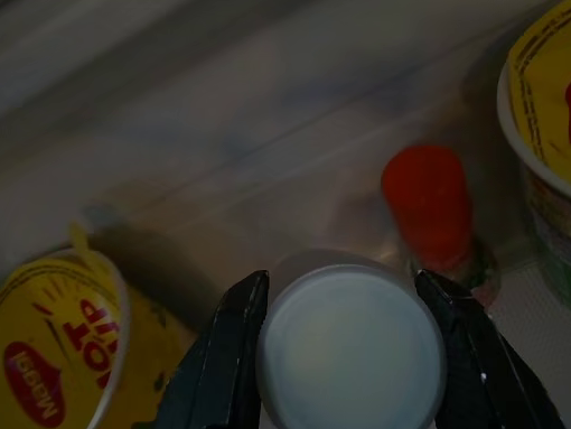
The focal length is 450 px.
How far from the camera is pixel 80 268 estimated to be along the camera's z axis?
0.591 feet

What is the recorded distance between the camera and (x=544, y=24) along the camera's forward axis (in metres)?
0.133

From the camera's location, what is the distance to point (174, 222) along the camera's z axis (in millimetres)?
187

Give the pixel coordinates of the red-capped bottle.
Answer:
(431, 202)

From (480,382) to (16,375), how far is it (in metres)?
0.186

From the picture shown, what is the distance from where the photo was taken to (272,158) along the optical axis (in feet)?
0.530

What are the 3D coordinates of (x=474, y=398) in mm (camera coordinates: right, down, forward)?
(31, 30, 71)

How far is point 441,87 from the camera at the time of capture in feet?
0.499

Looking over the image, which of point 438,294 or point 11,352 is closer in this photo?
point 438,294

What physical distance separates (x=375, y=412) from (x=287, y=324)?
0.022 metres

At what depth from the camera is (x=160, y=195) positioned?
17.4 cm

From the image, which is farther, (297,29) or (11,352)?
(11,352)

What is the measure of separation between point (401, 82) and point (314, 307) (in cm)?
9.6

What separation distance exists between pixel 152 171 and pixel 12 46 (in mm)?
57

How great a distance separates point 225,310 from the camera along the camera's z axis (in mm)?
88

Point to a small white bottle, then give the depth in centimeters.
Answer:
[352, 357], 7.9 centimeters

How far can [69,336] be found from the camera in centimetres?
18.9

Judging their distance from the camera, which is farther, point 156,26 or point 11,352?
point 11,352

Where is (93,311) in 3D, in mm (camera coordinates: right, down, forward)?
(-77, 39, 182)
